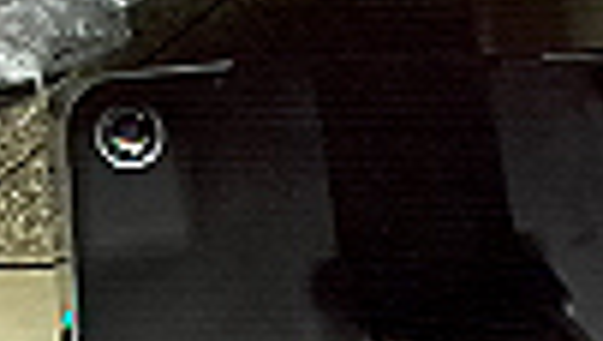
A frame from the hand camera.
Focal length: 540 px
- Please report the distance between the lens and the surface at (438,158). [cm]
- Measured from the camera, the surface at (438,158) is 53.4 cm away.
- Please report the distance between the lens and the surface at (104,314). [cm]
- Measured from the camera, the surface at (104,314) is 42.5 cm away.
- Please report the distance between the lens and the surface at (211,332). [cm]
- Measured from the camera, the surface at (211,332) is 44.2 cm away.
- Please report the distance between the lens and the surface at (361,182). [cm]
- Measured from the camera, the surface at (361,182) is 51.4 cm away.
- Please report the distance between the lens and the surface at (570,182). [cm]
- Measured from the camera, the surface at (570,182) is 55.1 cm away.
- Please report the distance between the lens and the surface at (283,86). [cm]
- Measured from the camera, the surface at (283,86) is 48.2 cm away.
